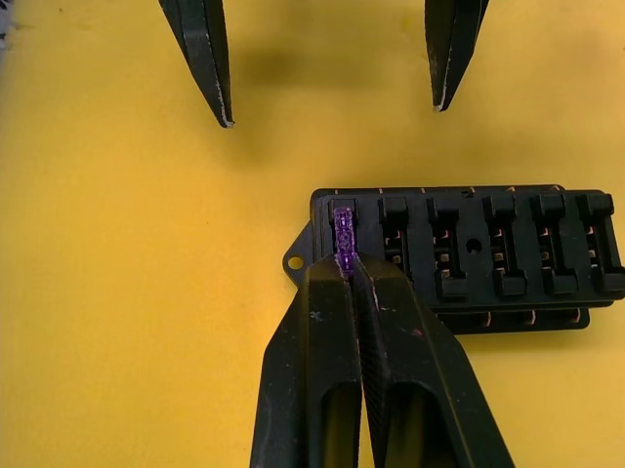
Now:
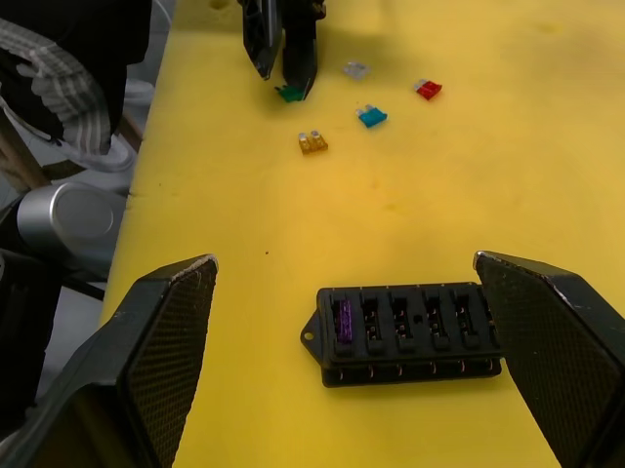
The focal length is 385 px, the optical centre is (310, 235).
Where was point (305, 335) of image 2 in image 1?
[289, 262]
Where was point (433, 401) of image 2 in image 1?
[474, 359]
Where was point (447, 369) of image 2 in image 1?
[506, 320]
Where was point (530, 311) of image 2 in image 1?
on the gripper
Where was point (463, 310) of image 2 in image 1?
[547, 232]
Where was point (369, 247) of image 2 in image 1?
[394, 124]
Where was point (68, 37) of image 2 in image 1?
out of view
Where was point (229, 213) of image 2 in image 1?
[174, 63]
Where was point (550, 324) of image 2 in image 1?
on the gripper
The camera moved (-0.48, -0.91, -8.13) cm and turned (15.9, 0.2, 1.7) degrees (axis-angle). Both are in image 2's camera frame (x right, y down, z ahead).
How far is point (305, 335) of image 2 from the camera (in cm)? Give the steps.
Match in image 1: (289, 262)
Lens distortion: small
Corrected for the turn = (289, 262) rotated by (-15.9, -0.2, -1.7) degrees = (289, 375)
Parallax in y = 375 − 335 = 40 px
Pixels from centre = 375 − 235 = 140 px
Depth = (focal length × move down − pixels from centre × move ahead) ÷ parallax = (385 × (-0.91) − 140 × (-8.13)) ÷ 40 = (-350.35 − (-1138.2)) ÷ 40 = 787.85 ÷ 40 = 19.7 cm
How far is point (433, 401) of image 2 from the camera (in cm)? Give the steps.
Match in image 1: (474, 359)
Lens distortion: small
Corrected for the turn = (474, 359) rotated by (-15.9, -0.2, -1.7) degrees = (501, 486)
Parallax in y = 486 − 401 = 85 px
Pixels from centre = 486 − 235 = 251 px
Depth = (focal length × move down − pixels from centre × move ahead) ÷ parallax = (385 × (-0.91) − 251 × (-8.13)) ÷ 85 = (-350.35 − (-2040.63)) ÷ 85 = 1690.28 ÷ 85 = 19.9 cm
